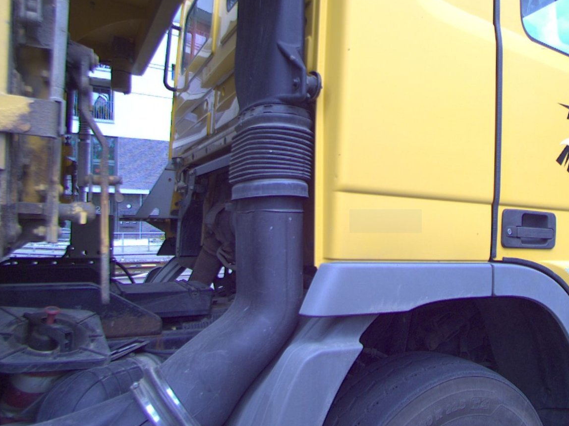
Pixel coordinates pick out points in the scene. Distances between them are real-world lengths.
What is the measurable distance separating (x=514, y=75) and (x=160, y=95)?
2510 millimetres

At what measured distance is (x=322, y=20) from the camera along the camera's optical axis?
1.20 m

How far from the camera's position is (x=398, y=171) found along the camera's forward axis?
4.85ft

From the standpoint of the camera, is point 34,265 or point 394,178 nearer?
point 394,178

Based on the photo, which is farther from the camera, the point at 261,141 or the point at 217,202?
the point at 217,202

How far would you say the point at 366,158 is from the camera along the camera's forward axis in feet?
4.89

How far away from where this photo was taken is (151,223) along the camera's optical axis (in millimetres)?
3377

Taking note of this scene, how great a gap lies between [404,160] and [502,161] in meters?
0.33

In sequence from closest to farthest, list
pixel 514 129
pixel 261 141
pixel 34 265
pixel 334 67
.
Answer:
pixel 261 141 → pixel 514 129 → pixel 334 67 → pixel 34 265

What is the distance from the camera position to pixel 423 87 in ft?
4.80

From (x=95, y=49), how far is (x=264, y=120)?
2.28m

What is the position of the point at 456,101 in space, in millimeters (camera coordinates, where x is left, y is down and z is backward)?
(-544, -342, -1491)

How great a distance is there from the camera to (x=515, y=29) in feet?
4.07

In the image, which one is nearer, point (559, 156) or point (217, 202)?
point (217, 202)

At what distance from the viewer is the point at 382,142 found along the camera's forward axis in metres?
1.52

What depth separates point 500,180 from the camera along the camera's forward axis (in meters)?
1.22

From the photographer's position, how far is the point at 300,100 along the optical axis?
1478 mm

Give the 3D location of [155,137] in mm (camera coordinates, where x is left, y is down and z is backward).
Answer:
(815, -469, -3308)

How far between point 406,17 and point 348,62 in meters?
0.29

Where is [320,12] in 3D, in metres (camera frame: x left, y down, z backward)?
(-0.09, -0.45, -1.15)

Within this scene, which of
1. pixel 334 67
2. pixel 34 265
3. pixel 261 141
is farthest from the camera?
pixel 34 265

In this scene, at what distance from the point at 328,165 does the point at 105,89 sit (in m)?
2.18

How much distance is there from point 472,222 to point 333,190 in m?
0.44
